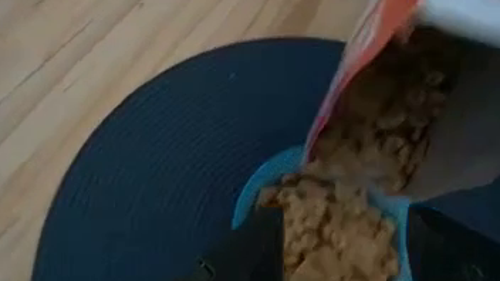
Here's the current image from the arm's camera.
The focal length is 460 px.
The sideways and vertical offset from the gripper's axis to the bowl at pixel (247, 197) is 5.0 cm left and 7.2 cm down.
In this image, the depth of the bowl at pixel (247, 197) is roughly 29.0 cm.
